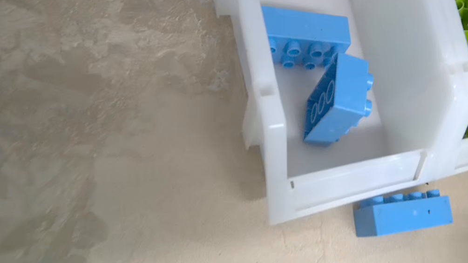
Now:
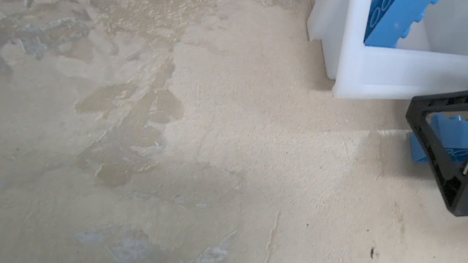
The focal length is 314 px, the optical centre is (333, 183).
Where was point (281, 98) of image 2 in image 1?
[212, 197]
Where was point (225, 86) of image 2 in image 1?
[150, 195]
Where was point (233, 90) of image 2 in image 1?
[160, 198]
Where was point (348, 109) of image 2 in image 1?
hidden
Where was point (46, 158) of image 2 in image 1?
out of view
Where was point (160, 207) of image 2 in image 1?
out of view
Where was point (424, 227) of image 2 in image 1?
out of view
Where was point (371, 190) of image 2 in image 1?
out of view
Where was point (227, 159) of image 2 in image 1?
out of view
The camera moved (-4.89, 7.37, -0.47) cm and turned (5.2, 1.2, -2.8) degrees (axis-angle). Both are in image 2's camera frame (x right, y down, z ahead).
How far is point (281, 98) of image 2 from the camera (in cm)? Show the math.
Match in image 1: (212, 197)
Lens distortion: small, but non-square pixels can throw off triangulation
Depth by eye ≈ 20.3 cm
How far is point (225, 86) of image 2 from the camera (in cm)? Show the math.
Match in image 1: (150, 195)
Lens distortion: small, but non-square pixels can throw off triangulation
Depth by eye ≈ 19.1 cm
